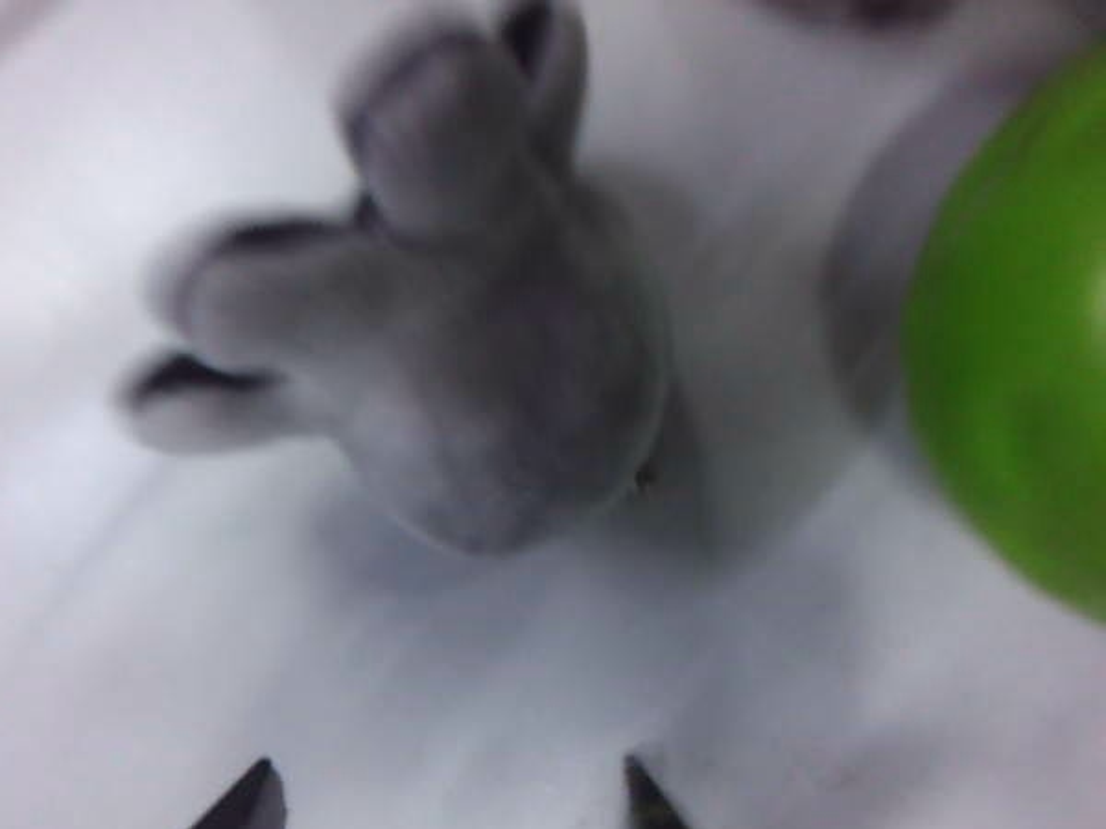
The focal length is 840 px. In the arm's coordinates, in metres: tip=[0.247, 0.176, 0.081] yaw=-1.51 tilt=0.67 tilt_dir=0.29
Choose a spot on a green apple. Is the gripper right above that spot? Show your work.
Green apple: at (1005, 314)
Spot straight below the gripper: (533, 678)
Gap right in the image ≈ 0.059 m
Gap up in the image ≈ 0.050 m
Image right, in the arm's axes = (cos(yaw), sin(yaw)) = (cos(-1.51), sin(-1.51)) = (0.061, -0.998)
Image up, in the arm's axes = (-sin(yaw), cos(yaw)) = (0.998, 0.061)
Move = gap right × image right + gap up × image up = 0.059 × (0.061, -0.998) + 0.050 × (0.998, 0.061) = (0.053, -0.056) m
Target = tip + move = (0.247, 0.176) + (0.053, -0.056) = (0.300, 0.120) m
Length of the move = √(0.053² + (-0.056)²) = 0.077 m
Lined up (within 0.02 m)? 0.077 ≥ 0.02, so no
